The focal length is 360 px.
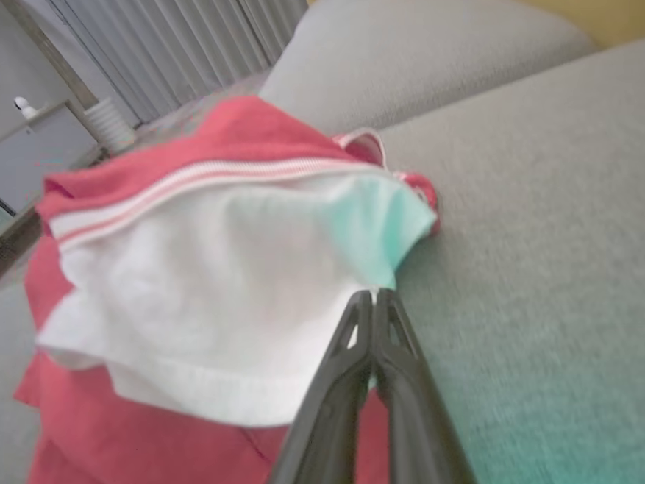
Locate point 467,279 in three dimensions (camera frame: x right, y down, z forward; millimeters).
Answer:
(60, 15, 144)

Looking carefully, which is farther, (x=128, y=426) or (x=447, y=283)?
(x=447, y=283)

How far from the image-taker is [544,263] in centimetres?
13.3

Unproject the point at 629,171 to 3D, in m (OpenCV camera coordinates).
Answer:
(0.141, -0.033, 0.151)

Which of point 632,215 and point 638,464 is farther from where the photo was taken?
point 632,215

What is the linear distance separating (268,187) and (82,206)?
0.248 feet

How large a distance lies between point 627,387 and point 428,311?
69 millimetres

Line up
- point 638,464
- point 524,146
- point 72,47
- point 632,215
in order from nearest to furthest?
point 638,464
point 632,215
point 524,146
point 72,47

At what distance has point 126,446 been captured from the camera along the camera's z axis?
109 millimetres

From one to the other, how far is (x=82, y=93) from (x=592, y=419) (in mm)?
3704

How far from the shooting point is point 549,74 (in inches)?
11.04

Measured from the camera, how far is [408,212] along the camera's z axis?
0.139m

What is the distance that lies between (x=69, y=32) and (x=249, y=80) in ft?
4.939

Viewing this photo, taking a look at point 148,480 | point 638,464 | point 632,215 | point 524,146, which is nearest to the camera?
point 638,464

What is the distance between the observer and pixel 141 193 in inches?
5.88

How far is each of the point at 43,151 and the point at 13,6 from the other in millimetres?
1214

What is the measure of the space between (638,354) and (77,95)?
12.142 ft

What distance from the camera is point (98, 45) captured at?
3.426 m

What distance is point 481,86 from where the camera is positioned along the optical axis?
434 millimetres

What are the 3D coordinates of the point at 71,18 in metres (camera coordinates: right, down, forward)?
(-2.047, -1.830, 3.309)

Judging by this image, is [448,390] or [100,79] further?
[100,79]

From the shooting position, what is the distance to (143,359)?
0.119 meters

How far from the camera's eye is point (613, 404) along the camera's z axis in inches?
3.54
